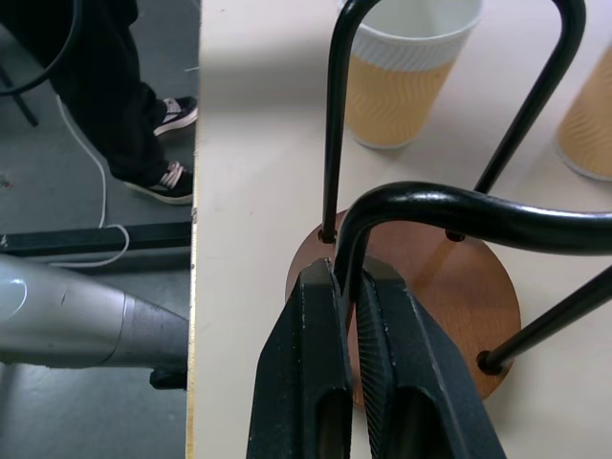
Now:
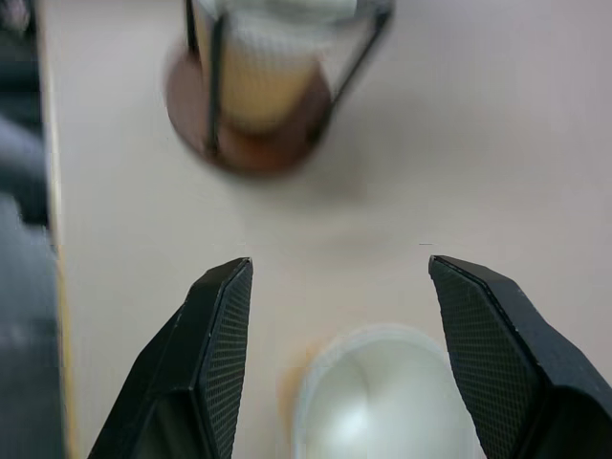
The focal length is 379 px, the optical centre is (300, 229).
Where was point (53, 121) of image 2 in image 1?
[194, 377]
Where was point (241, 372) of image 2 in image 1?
on the gripper
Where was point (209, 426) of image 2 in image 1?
on the gripper
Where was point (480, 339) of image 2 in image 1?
on the gripper
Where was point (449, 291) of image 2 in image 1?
on the gripper
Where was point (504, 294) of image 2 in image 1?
on the gripper
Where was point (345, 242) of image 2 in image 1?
out of view
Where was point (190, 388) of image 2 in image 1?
on the gripper
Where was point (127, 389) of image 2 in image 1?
on the gripper
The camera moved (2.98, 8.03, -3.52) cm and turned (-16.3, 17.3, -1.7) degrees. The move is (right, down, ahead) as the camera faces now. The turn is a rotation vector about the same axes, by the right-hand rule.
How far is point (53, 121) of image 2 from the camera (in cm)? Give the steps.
Match in image 1: (194, 377)
Lens distortion: small
Corrected for the turn = (194, 377) rotated by (16.3, -17.3, 1.7) degrees = (64, 268)
Shift in y = 268 - 121 = 147 px
Pixels from centre = 268 - 229 = 39 px
Depth = (focal length × move down - pixels from centre × move ahead) / shift = (379 × 8.03 - 39 × (-3.52)) / 147 = (3043.37 - (-137.28)) / 147 = 3180.65 / 147 = 21.6 cm
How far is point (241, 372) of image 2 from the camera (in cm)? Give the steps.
Match in image 1: it moves with the camera, so can't triangulate
Depth by eye ≈ 8.4 cm
